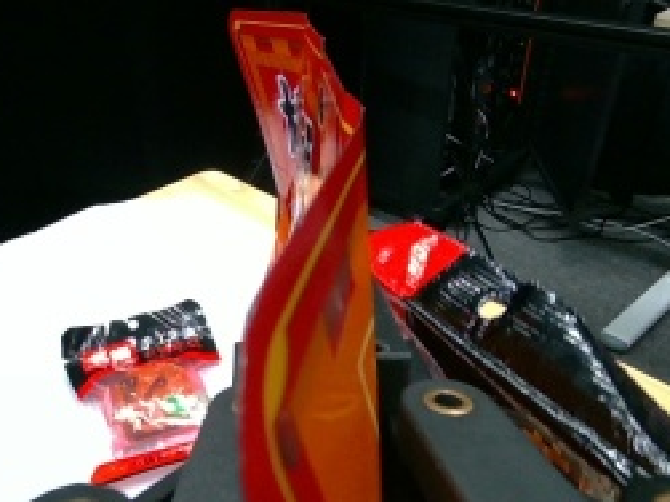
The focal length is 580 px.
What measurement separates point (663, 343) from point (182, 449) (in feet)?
4.765

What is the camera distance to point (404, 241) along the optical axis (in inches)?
9.29

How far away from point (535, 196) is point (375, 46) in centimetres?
87.7

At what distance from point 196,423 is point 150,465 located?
0.134ft

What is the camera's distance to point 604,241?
6.212 feet

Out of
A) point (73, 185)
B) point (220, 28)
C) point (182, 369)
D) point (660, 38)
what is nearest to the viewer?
point (182, 369)

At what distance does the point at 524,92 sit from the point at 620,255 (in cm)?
63.2

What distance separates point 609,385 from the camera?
16.1 cm

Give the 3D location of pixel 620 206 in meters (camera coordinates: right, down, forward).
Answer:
(0.939, -0.145, 2.050)

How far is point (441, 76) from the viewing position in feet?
5.272

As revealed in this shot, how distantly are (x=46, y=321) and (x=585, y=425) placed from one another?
0.457 m

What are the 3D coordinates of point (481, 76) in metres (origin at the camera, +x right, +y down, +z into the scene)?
(0.454, -0.550, 1.906)

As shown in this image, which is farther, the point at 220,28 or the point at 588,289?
the point at 588,289

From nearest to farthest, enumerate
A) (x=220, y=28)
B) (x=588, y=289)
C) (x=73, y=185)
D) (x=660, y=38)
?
1. (x=660, y=38)
2. (x=73, y=185)
3. (x=220, y=28)
4. (x=588, y=289)

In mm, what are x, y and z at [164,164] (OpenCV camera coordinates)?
(-460, -232, 1519)

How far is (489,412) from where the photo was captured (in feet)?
0.235

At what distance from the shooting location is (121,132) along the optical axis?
138.7 cm

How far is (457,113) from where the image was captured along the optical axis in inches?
72.62

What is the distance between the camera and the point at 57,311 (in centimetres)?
49.9

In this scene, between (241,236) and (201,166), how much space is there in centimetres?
106.4

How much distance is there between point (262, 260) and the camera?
1.892 ft

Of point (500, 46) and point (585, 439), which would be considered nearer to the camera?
point (585, 439)

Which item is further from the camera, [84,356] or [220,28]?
[220,28]
